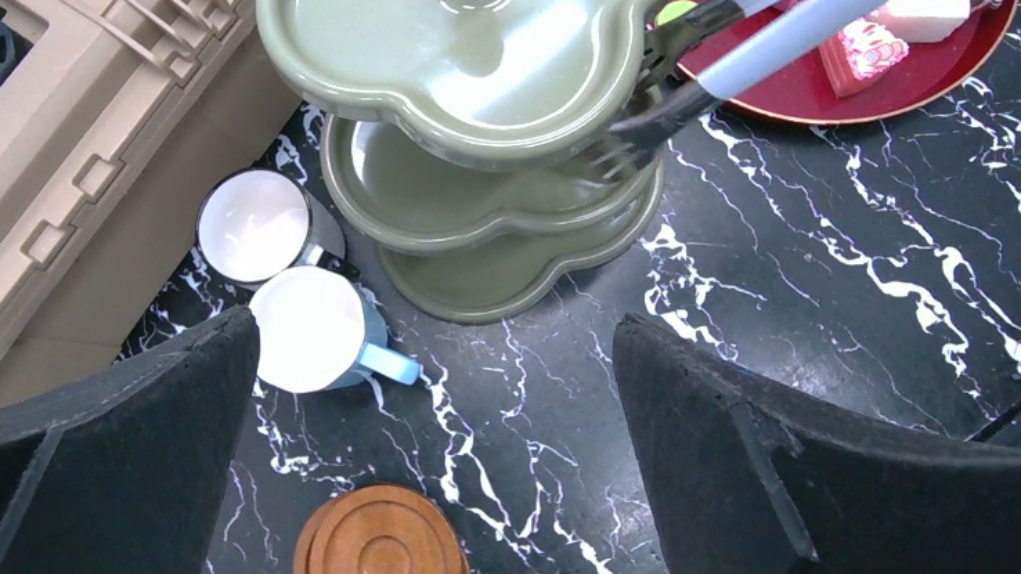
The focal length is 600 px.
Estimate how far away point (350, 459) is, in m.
0.48
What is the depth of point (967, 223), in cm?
45.5
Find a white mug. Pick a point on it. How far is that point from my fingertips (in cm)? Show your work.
Where the fingertips would meet: pixel (433, 319), depth ≈ 14.9 cm
White mug: pixel (321, 324), depth ≈ 38.9 cm
Ahead = object depth − fingertip depth = 38.9 − 14.9 = 24.0 cm
Right of the fingertips ≈ -7.6 cm
Down from the fingertips ≈ 3.2 cm
Straight-line distance = √(ahead² + right² + down²) = √(24.0² + (-7.6)² + 3.2²) = 25.4 cm
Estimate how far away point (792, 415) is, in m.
0.08
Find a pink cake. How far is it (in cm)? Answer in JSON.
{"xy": [862, 51], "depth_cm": 45.7}
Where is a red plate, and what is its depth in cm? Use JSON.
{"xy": [793, 97], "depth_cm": 49.1}
